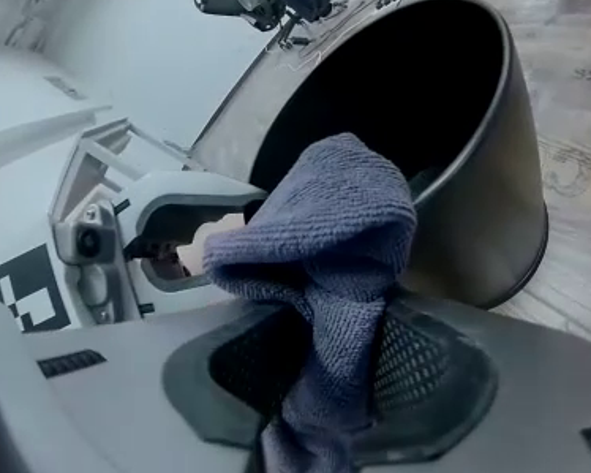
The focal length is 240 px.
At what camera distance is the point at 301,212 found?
0.074 m

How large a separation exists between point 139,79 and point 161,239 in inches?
146.47

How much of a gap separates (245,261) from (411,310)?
0.058m

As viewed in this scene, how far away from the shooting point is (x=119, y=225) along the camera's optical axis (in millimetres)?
155

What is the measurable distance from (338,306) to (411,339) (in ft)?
0.086

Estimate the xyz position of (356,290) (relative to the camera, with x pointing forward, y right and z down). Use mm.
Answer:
(83, 20, 19)

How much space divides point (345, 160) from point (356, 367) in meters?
0.078

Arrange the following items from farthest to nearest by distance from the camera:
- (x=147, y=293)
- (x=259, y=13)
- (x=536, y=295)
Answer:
(x=259, y=13)
(x=536, y=295)
(x=147, y=293)

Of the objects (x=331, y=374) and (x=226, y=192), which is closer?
(x=331, y=374)

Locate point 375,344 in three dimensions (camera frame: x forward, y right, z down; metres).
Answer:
(0.090, 0.029, 0.043)

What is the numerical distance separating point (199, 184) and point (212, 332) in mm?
119

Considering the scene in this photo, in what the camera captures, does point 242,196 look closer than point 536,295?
Yes

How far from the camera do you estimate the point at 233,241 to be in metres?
0.082

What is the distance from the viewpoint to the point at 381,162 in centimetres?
7.6

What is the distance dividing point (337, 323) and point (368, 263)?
0.94 inches

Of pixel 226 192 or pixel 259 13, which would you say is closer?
pixel 226 192

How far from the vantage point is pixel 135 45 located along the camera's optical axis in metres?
2.260

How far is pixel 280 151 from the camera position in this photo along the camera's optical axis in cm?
23.9

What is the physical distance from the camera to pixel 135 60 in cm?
238.3

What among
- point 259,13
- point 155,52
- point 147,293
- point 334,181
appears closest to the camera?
point 334,181

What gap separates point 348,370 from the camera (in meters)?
0.090

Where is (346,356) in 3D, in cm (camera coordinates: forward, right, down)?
(8.7, 1.8, 4.5)

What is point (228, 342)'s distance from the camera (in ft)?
0.225
